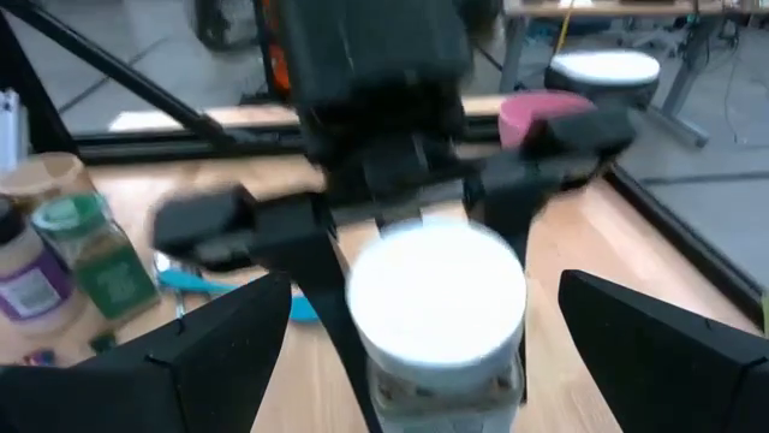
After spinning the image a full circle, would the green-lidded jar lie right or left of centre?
left
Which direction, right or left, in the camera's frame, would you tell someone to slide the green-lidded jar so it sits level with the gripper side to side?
right
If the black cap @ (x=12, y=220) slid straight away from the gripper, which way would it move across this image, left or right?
left
